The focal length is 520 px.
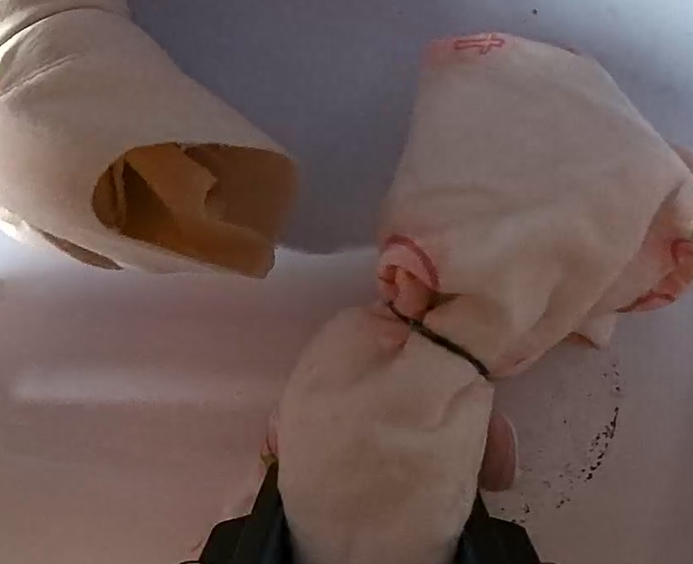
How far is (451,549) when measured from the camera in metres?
0.081

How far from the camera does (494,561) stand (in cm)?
7.3

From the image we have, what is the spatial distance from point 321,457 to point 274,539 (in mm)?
17

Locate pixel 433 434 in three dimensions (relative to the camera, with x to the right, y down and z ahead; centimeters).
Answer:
(1.4, 2.5, 8.1)

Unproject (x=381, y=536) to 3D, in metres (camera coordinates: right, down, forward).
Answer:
(0.006, 0.043, 0.079)

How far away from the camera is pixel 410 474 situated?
0.080 m

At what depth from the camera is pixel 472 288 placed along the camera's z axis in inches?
3.31

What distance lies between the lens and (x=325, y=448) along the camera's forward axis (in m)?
0.082

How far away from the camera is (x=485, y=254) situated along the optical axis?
0.084 m

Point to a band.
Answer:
[444,342]

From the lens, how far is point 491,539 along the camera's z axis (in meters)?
0.079

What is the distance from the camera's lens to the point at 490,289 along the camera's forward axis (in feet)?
0.275
